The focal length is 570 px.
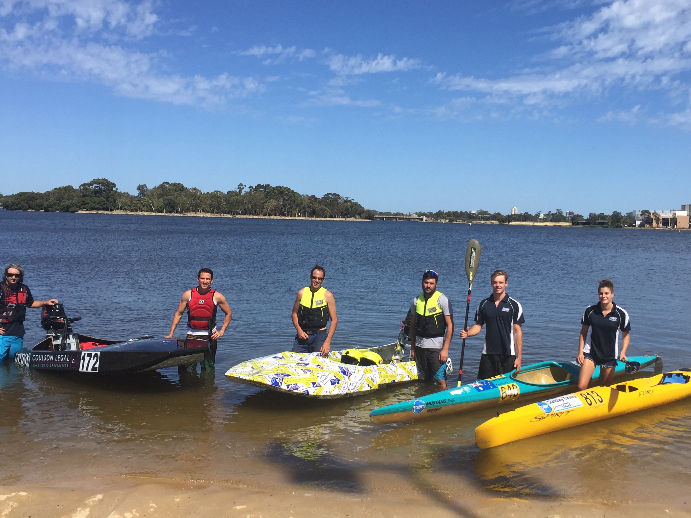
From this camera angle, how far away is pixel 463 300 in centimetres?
1980

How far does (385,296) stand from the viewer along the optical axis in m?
20.8

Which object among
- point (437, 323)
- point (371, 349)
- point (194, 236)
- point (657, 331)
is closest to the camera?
point (437, 323)

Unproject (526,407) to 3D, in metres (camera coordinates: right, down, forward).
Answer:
(2.29, 1.88, 7.17)

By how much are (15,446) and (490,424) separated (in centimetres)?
567

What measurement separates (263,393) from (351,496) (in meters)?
3.83

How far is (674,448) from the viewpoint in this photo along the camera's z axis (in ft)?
23.2

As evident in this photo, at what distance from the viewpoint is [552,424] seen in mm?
7351

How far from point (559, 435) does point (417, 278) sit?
786 inches

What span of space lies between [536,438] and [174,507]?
4.50 m

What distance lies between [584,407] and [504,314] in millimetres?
1635

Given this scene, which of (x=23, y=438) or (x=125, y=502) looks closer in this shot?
(x=125, y=502)

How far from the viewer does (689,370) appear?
31.3 feet

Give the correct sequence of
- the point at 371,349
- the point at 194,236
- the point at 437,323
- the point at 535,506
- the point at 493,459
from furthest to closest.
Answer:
the point at 194,236, the point at 371,349, the point at 437,323, the point at 493,459, the point at 535,506

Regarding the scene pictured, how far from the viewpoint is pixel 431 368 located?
28.3 feet

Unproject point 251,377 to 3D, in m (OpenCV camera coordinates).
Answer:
(-1.31, 1.66, 8.08)

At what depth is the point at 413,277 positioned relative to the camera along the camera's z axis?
92.2 feet

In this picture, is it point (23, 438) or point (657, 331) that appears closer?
point (23, 438)

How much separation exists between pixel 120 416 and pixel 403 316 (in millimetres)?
9809

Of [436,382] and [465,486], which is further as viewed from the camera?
[436,382]

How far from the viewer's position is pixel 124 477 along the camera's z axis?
6.14 metres

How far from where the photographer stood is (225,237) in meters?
70.2

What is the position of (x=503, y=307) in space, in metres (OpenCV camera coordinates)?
(2.17, 0.67, 7.80)
